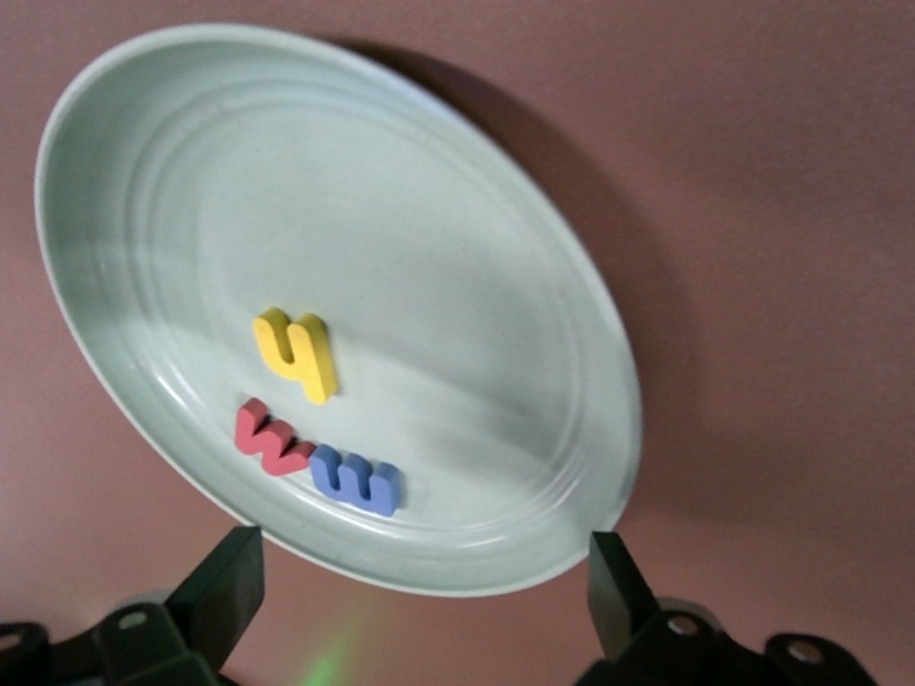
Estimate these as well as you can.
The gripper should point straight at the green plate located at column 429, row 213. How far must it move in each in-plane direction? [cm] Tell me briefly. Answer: Approximately 0.2 centimeters right and 9.9 centimeters up.
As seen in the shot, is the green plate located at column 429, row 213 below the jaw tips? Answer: No.
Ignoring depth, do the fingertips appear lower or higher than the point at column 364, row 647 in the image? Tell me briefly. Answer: In the image, the fingertips appear higher than the point at column 364, row 647.
